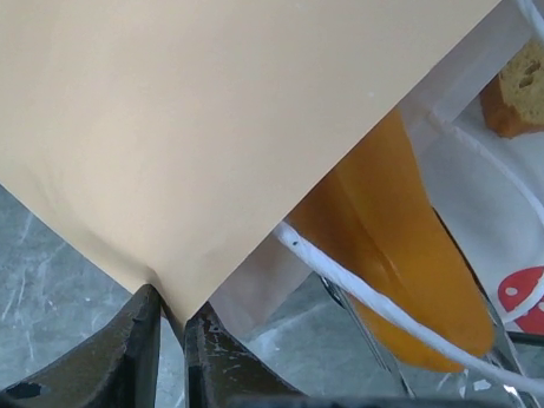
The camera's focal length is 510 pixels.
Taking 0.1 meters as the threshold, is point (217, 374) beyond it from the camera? no
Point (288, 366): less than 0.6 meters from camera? yes
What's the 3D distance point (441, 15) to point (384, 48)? about 0.013 meters
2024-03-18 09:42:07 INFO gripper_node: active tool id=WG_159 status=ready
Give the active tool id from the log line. WG_159
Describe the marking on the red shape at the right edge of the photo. It has pale, whitish spots on it.
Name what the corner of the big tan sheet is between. the dark gripper jaws
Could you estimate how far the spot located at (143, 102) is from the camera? about 0.136 meters
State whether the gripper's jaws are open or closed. closed on the tan sheet
